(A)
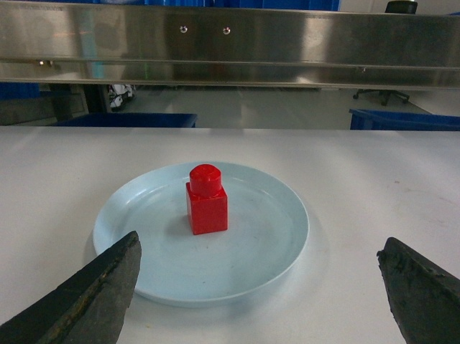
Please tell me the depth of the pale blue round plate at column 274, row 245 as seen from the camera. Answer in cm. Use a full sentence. The camera is separated from the pale blue round plate at column 274, row 245 by 25.3 cm.
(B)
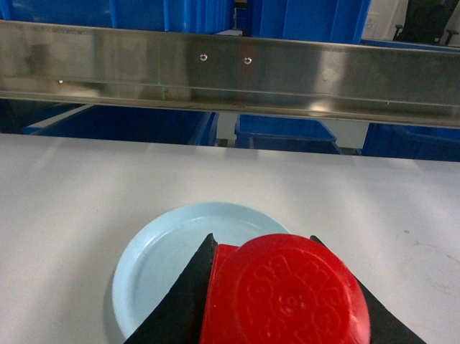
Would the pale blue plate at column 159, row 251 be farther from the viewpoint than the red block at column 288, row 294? Yes.
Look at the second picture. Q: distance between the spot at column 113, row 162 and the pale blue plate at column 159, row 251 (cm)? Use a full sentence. The spot at column 113, row 162 and the pale blue plate at column 159, row 251 are 20.0 cm apart.
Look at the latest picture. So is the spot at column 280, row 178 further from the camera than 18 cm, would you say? Yes.
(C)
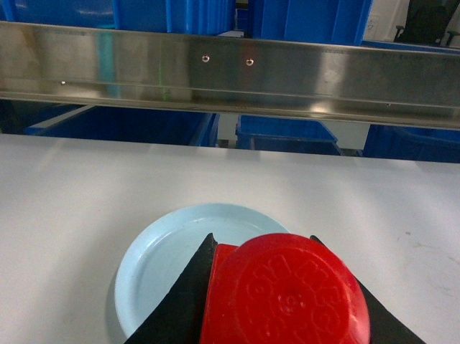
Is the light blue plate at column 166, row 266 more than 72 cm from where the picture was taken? No.
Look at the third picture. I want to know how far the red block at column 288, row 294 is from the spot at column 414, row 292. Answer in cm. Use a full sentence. The Euclidean distance from the red block at column 288, row 294 to the spot at column 414, row 292 measures 30.9 cm.
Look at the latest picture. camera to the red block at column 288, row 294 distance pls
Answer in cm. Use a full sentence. Seen from the camera, the red block at column 288, row 294 lies at a depth of 6.2 cm.
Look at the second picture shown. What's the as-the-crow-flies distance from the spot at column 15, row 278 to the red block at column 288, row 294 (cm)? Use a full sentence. As the crow flies, the spot at column 15, row 278 to the red block at column 288, row 294 is 32.1 cm.
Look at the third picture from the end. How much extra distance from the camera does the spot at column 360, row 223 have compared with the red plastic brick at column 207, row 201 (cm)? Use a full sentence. Seen from the camera, the spot at column 360, row 223 lies further off than the red plastic brick at column 207, row 201 by about 5.1 cm.
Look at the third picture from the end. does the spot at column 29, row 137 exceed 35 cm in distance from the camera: Yes.
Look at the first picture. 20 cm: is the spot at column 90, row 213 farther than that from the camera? Yes.
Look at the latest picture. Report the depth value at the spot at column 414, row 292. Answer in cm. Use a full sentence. From where the picture was taken, the spot at column 414, row 292 is about 29.8 cm away.
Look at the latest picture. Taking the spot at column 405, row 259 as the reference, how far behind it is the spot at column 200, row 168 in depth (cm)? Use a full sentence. The depth gap between the spot at column 405, row 259 and the farther spot at column 200, row 168 is 11.1 cm.
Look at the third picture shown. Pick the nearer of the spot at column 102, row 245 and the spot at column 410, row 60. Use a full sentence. Measured from the camera, the closer of the spot at column 102, row 245 and the spot at column 410, row 60 is the spot at column 102, row 245.
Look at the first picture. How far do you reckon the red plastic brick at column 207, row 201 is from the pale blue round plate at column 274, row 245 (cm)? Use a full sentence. The red plastic brick at column 207, row 201 and the pale blue round plate at column 274, row 245 sit about 7.1 cm from each other.
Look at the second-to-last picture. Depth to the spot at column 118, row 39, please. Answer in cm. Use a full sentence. From where the picture was taken, the spot at column 118, row 39 is about 34.9 cm away.
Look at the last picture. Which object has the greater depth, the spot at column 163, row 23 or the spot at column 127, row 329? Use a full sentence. Given the spot at column 163, row 23 and the spot at column 127, row 329, the farther one from the lens is the spot at column 163, row 23.
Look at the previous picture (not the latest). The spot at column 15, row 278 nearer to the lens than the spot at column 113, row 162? Yes.
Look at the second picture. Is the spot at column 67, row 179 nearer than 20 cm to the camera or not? No.
